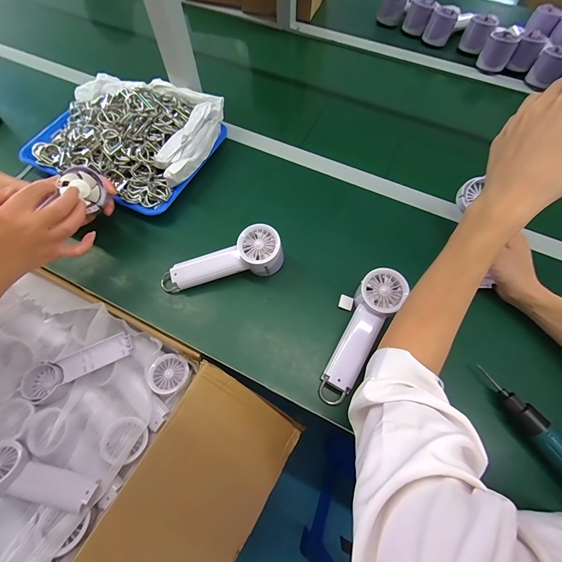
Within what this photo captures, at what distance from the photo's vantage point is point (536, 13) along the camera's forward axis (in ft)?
2.528

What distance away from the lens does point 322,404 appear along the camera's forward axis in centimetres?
39.7

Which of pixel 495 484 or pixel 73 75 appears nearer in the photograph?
pixel 495 484

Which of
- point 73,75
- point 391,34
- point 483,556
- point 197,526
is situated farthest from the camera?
point 391,34

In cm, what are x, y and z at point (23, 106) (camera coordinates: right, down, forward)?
(-59.8, -40.5, 68.1)

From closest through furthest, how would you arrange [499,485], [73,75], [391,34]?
[499,485] < [73,75] < [391,34]

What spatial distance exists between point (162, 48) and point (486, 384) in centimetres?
73.5

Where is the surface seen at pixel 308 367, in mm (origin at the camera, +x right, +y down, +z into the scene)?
(39, 125, 423)

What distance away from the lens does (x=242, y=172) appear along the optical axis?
55.5 centimetres

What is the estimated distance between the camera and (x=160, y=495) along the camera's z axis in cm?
39.4

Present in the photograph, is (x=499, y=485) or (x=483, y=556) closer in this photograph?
(x=483, y=556)

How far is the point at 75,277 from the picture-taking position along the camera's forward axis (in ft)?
1.568

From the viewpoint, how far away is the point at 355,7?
2.690ft

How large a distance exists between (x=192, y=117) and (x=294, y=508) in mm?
1126

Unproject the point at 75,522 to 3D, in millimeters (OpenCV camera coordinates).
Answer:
(-266, 312, 379)

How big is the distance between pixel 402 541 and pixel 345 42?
3.209 ft

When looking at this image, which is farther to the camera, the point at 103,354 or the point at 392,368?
the point at 103,354

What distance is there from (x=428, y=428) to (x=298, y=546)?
38.44 inches

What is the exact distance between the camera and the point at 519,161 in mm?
252

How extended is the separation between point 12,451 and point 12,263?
272 mm

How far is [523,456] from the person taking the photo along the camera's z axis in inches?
14.43

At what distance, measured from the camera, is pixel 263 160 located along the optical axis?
0.570 meters

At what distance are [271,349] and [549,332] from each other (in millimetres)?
392
